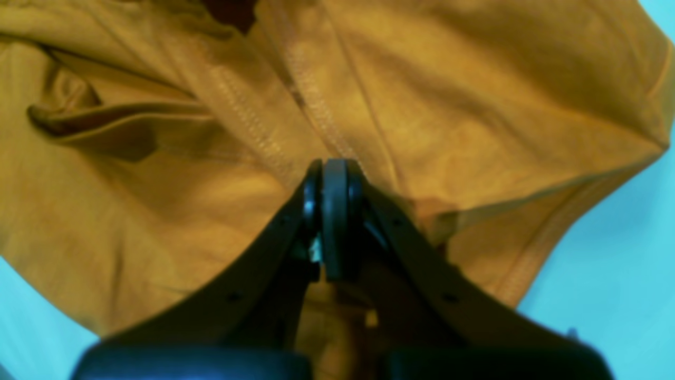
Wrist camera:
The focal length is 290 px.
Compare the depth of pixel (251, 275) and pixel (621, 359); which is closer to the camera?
Pixel (251, 275)
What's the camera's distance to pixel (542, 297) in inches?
Approximately 5.1 inches
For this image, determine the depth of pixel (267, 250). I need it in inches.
Approximately 2.8 inches
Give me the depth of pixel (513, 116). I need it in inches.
Approximately 4.4 inches
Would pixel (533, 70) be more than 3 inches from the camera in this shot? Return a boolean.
True
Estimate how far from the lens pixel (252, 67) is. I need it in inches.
Approximately 4.5 inches
